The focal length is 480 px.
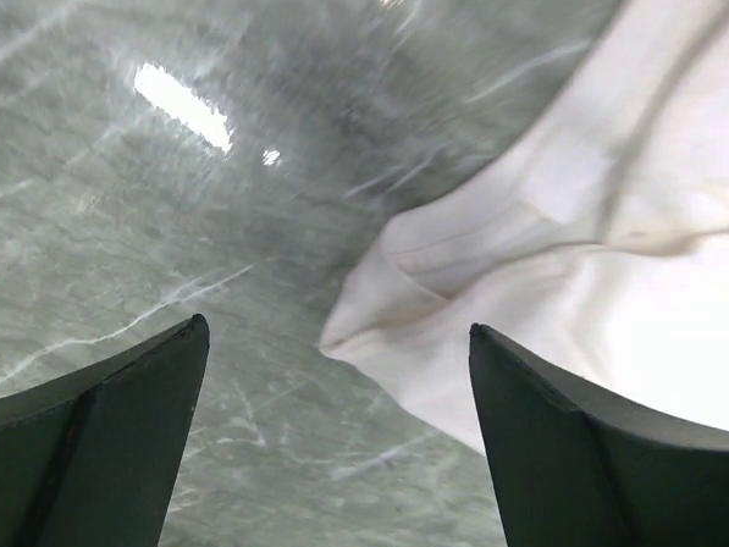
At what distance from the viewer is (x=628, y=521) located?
2.49 inches

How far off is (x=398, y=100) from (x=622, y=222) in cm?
10.0

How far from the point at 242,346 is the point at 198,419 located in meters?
0.053

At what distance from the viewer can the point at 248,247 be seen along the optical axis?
0.194m

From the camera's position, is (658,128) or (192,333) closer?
(192,333)

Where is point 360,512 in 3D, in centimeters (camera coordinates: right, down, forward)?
(-0.2, 13.9, 27.7)

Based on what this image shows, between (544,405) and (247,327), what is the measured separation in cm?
14.9

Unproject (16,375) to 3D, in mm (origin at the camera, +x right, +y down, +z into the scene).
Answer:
(-163, 48, 218)

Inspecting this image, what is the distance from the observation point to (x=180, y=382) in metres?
0.126

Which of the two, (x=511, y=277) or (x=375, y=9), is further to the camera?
(x=511, y=277)

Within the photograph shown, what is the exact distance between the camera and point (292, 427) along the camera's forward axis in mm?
242

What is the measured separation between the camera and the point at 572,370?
0.741 feet

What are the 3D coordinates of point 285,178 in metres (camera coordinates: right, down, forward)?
(-0.030, -0.036, 0.181)

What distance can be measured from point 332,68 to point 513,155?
0.239 ft

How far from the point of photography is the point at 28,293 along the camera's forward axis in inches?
7.81

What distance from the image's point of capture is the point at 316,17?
15.6 cm

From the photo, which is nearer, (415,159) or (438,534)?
(415,159)

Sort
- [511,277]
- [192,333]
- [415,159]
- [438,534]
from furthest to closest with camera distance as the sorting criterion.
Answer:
[438,534] > [511,277] > [415,159] > [192,333]

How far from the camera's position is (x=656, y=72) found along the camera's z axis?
16.5cm

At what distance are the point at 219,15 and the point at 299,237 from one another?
0.083 m

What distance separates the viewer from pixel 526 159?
0.179m

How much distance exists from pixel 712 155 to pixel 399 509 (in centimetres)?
23.3

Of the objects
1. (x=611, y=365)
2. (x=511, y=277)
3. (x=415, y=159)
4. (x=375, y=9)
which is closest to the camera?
(x=375, y=9)
